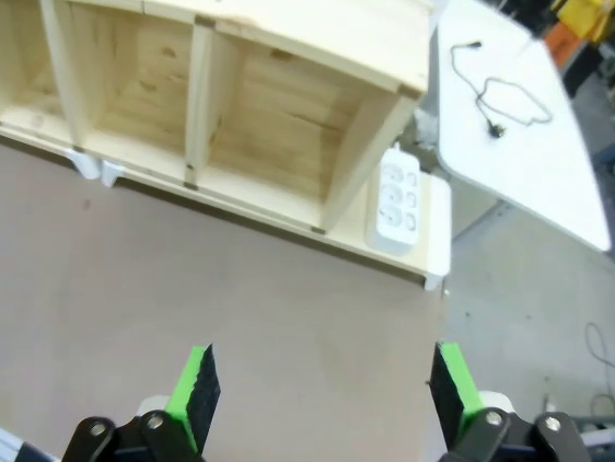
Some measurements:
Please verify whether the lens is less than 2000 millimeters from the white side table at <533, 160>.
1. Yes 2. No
1
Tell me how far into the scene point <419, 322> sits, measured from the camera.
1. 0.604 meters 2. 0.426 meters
1
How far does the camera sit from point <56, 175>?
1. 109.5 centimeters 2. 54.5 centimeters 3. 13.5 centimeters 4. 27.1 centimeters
2
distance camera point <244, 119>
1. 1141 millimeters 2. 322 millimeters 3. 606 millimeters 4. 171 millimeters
3
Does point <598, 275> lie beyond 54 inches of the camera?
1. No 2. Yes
2
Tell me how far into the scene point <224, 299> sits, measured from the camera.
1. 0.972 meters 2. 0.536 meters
2
